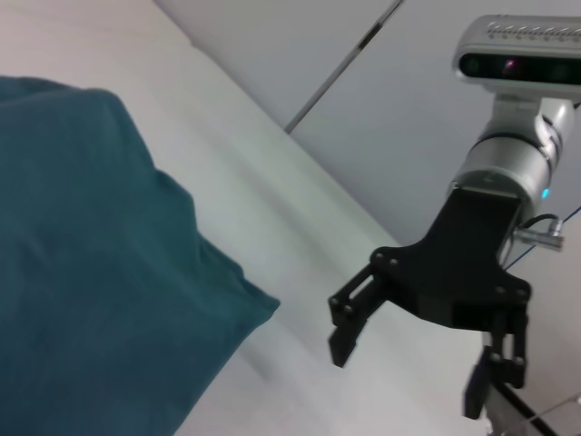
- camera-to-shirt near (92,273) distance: 25.3 cm
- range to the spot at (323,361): 41.5 cm
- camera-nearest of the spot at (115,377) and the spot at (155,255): the spot at (115,377)
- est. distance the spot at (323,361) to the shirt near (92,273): 21.6 cm
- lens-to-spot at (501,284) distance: 28.1 cm
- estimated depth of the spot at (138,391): 23.4 cm
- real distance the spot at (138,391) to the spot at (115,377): 1.2 cm
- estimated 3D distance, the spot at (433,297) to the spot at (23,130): 22.1 cm
